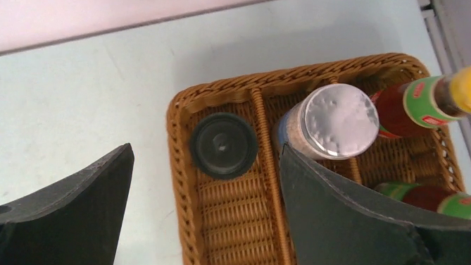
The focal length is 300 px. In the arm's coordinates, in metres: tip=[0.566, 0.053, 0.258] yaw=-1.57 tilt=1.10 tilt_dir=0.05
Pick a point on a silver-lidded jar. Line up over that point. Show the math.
Silver-lidded jar: at (329, 127)
Where the gripper would land: (217, 165)
Error right in the picture ~ 0.088 m
Error up in the picture ~ 0.027 m
Picture right, in the arm's axes = (cos(yaw), sin(yaw)) = (cos(-1.57), sin(-1.57)) = (0.001, -1.000)
Picture up, in the arm's axes = (-sin(yaw), cos(yaw)) = (1.000, 0.001)
Move = error right * picture right + error up * picture up = 0.088 * (0.001, -1.000) + 0.027 * (1.000, 0.001) = (0.027, -0.088) m
New position = tip + move = (0.566, 0.053) + (0.027, -0.088) = (0.593, -0.035) m
Distance to move = sqrt(0.027**2 + (-0.088)**2) = 0.092 m
Already lined up (within 0.02 m)? 0.092 >= 0.02, so no
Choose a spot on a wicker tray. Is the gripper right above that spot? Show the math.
Wicker tray: at (233, 230)
Where the gripper would land: (217, 165)
Error right in the picture ~ 0.013 m
Error up in the picture ~ -0.071 m
Picture right, in the arm's axes = (cos(yaw), sin(yaw)) = (cos(-1.57), sin(-1.57)) = (0.001, -1.000)
Picture up, in the arm's axes = (-sin(yaw), cos(yaw)) = (1.000, 0.001)
Move = error right * picture right + error up * picture up = 0.013 * (0.001, -1.000) + (-0.071) * (1.000, 0.001) = (-0.071, -0.013) m
New position = tip + move = (0.566, 0.053) + (-0.071, -0.013) = (0.495, 0.040) m
Distance to move = sqrt((-0.071)**2 + (-0.013)**2) = 0.072 m
Lined up (within 0.02 m)? 0.072 >= 0.02, so no
